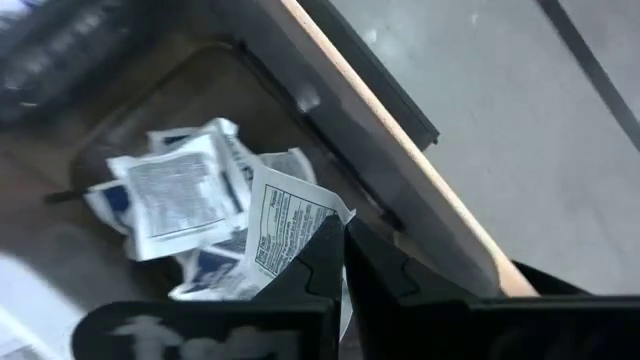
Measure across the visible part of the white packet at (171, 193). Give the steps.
True size ~ 4.4 cm
Opposite edges: (161, 155), (186, 249)
Apparent size = sqrt((186 - 161)**2 + (249 - 155)**2) = 97 px
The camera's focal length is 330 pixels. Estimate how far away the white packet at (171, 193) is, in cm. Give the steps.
Distance = focal length * true size / apparent size = 330 * 4.4 / 97 = 15.0 cm
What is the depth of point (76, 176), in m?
0.178
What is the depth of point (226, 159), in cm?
14.6
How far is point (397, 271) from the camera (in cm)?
6.8
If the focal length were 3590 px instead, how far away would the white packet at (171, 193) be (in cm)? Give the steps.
Distance = focal length * true size / apparent size = 3590 * 4.4 / 97 = 162.8 cm
